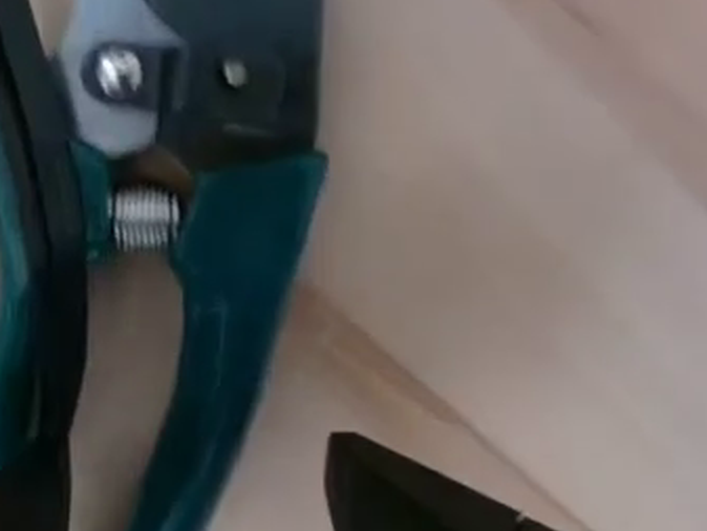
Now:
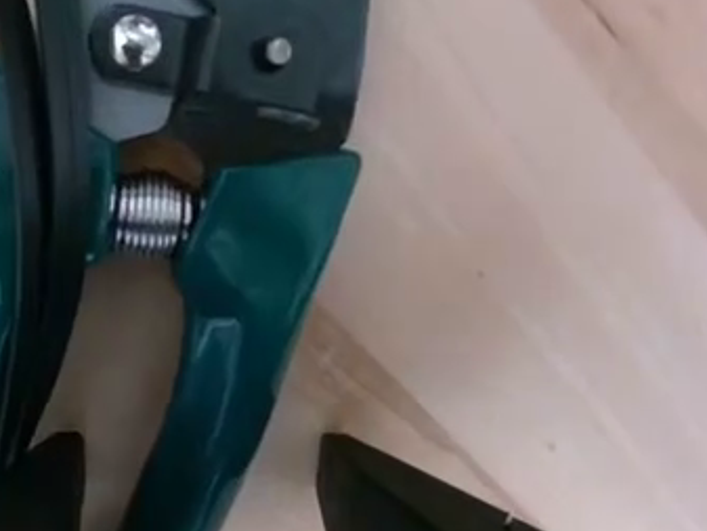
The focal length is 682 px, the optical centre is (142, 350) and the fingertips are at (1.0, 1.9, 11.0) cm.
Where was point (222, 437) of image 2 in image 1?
[215, 411]
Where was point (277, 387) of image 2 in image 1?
[265, 366]
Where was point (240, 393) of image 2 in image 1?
[229, 372]
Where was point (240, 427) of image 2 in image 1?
[230, 402]
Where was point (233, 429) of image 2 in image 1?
[225, 404]
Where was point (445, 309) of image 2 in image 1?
[433, 291]
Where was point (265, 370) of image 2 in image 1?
[252, 351]
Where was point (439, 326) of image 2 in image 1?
[428, 307]
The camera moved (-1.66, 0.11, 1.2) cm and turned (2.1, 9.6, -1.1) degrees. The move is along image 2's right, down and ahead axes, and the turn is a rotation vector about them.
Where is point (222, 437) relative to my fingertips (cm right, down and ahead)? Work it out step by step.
Same point in image 1: (215, 411)
Lens distortion: small
Without the rotation = (215, 411) rotated by (-2.1, -9.6, 1.1) degrees = (99, 436)
Disparity in x = 99 − 222 = -123 px
Pixels from centre = 99 − 142 = -43 px
Depth = (focal length × move right − pixels from centre × move ahead) / disparity = (682 × (-1.66) − (-43) × 1.2) / (-123) = (-1132.12 − (-51.6)) / (-123) = -1080.52 / (-123) = 8.8 cm
Right of the camera = (x − centre x) × depth / focal length = (222 − 142) × 8.8 / 682 = 1.0 cm
Down from the camera = (y − centre y) × depth / focal length = (437 − 350) × 8.8 / 682 = 1.1 cm
Offset = (right, down, depth) − fingertips = (1.0, 1.1, 8.8) − (1.0, 1.9, 11.0) = (0.0, -0.8, -2.2) cm
Between the fingers? maybe
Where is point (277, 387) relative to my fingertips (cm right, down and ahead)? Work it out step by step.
Same point in image 1: (265, 366)
Lens distortion: small
Without the rotation = (265, 366) rotated by (-2.1, -9.6, 1.1) degrees = (149, 392)
Disparity in x = 149 − 277 = -128 px
Pixels from centre = 149 − 142 = 7 px
Depth = (focal length × move right − pixels from centre × move ahead) / disparity = (682 × (-1.66) − 7 × 1.2) / (-128) = (-1132.12 − 8.4) / (-128) = -1140.52 / (-128) = 8.9 cm
Right of the camera = (x − centre x) × depth / focal length = (277 − 142) × 8.9 / 682 = 1.8 cm
Down from the camera = (y − centre y) × depth / focal length = (387 − 350) × 8.9 / 682 = 0.5 cm
Offset = (right, down, depth) − fingertips = (1.8, 0.5, 8.9) − (1.0, 1.9, 11.0) = (0.8, -1.4, -2.1) cm
Between the fingers? no
